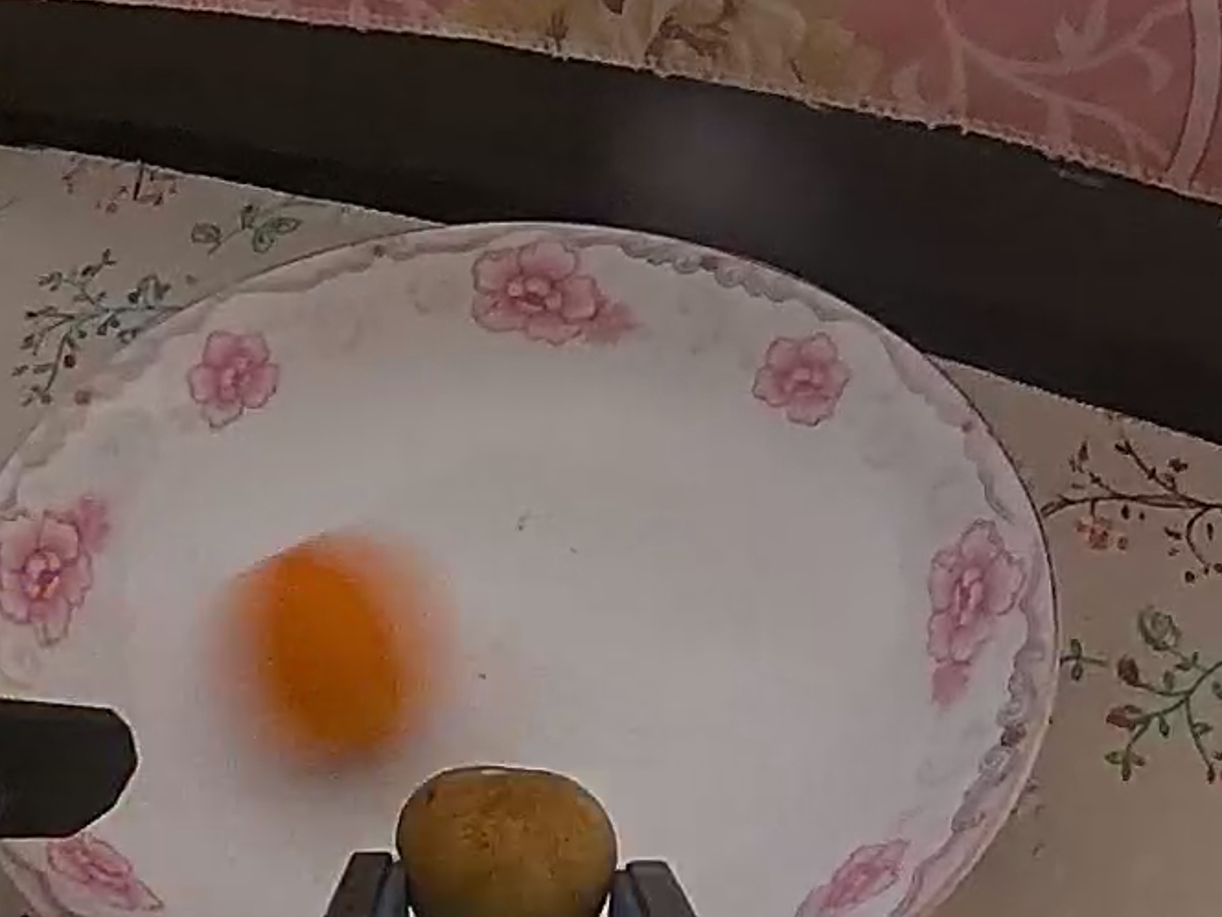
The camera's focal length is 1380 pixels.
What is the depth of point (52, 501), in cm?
24.0
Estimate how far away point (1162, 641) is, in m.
0.24
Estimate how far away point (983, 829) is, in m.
0.17
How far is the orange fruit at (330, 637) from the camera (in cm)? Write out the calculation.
True size ≈ 3.6 cm
Edges: (307, 542), (361, 758)
Apparent size = √((361 − 307)² + (758 − 542)²) = 223 px
Distance = focal length × true size / apparent size = 1380 × 3.6 / 223 = 22.3 cm
